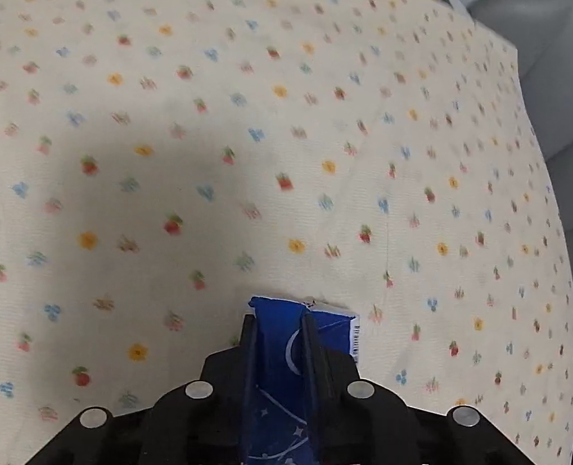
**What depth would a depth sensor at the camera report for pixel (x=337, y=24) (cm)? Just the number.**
21.4

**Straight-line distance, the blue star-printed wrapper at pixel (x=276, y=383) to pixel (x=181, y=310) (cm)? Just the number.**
4.7

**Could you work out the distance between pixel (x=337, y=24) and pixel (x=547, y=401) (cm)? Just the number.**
31.5

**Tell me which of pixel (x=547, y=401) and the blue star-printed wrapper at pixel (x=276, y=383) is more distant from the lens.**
pixel (x=547, y=401)

